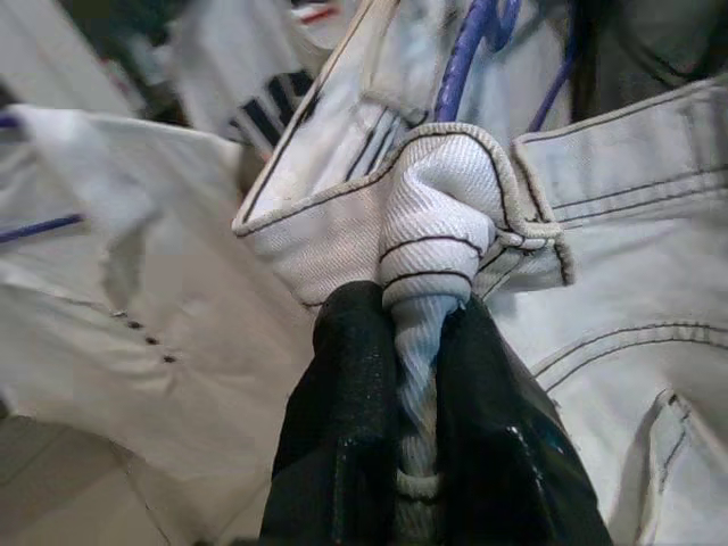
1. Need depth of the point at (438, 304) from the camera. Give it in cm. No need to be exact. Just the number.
7
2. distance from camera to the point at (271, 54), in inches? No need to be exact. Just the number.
19
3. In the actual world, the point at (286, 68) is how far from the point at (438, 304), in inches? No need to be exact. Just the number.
19
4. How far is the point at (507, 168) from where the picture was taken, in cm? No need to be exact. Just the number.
8
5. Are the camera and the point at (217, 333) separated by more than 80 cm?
No
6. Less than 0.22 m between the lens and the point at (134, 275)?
No
